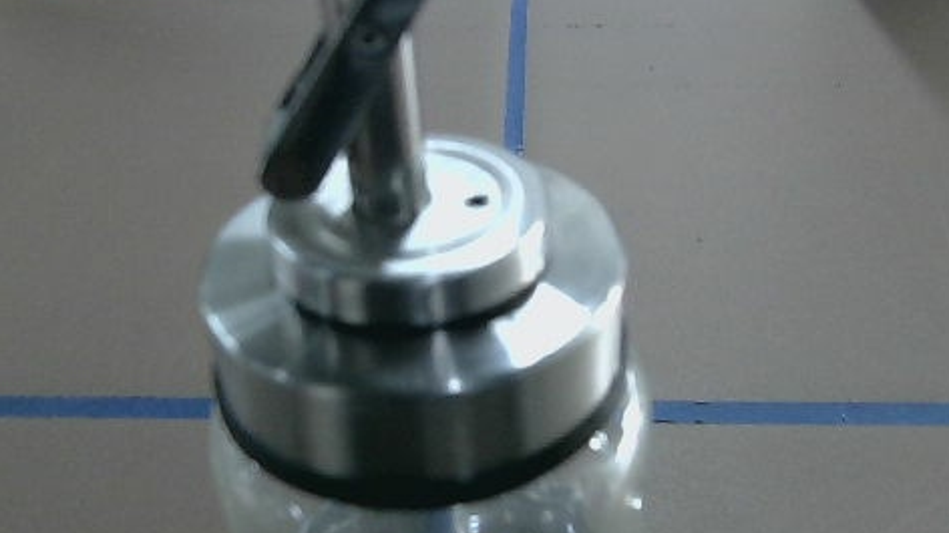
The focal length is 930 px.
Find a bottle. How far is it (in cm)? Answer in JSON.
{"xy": [431, 421], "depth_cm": 9.7}
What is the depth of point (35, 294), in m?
0.37
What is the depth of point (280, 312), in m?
0.10
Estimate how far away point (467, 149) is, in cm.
11.6
